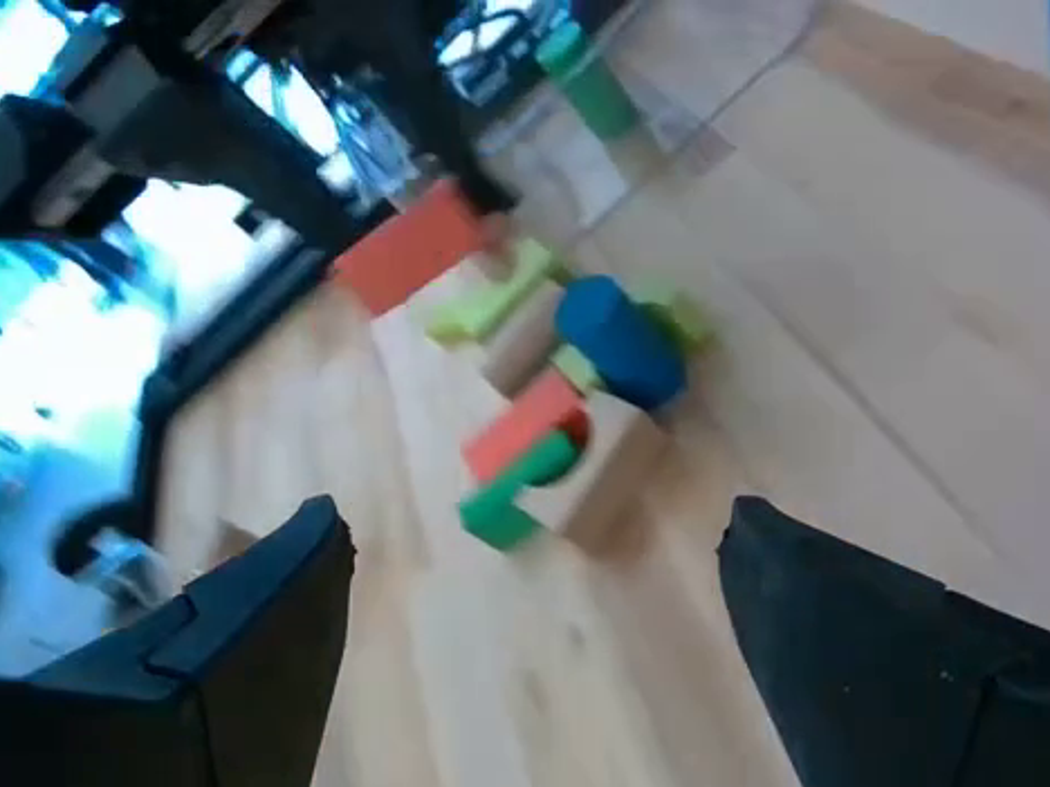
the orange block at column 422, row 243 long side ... 3 cm.
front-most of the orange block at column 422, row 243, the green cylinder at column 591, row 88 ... The orange block.
